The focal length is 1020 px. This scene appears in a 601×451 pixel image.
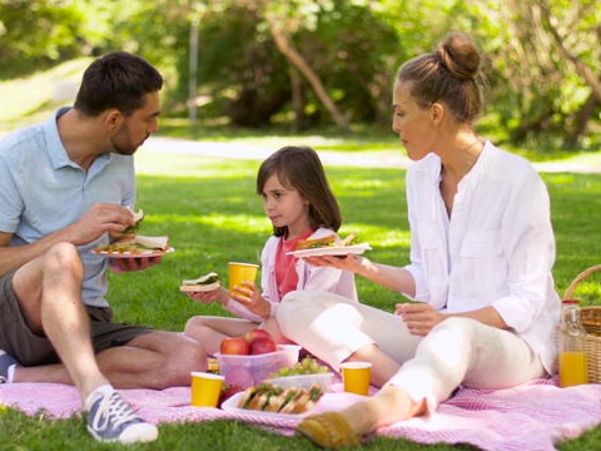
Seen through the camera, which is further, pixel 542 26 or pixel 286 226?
pixel 542 26

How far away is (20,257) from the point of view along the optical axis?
4.08m

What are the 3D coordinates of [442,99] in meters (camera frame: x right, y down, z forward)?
(0.55, -0.49, 3.95)

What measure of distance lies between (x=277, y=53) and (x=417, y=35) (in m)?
9.03

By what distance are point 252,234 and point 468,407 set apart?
220 inches

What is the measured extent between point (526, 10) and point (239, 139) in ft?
30.8

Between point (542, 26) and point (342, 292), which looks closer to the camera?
point (342, 292)

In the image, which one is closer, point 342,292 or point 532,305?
point 532,305

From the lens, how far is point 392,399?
11.2ft

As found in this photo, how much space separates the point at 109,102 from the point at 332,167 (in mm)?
12574

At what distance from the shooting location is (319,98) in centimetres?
2753

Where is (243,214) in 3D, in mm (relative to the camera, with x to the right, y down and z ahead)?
(-599, -112, 10745)

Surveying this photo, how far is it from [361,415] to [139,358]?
1.28 meters

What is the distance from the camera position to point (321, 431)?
10.6 ft

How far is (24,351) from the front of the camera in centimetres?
417

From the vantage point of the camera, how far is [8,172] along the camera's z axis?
165 inches

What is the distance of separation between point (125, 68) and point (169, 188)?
9370 millimetres

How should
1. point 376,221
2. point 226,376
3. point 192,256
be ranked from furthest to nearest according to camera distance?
point 376,221 → point 192,256 → point 226,376

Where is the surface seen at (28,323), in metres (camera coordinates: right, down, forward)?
(-1.07, 0.39, 4.01)

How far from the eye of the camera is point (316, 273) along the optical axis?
15.1 feet

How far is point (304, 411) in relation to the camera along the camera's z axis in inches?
143

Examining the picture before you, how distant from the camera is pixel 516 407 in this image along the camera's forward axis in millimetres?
3775

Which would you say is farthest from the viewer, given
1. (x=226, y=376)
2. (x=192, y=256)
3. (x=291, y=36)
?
(x=291, y=36)
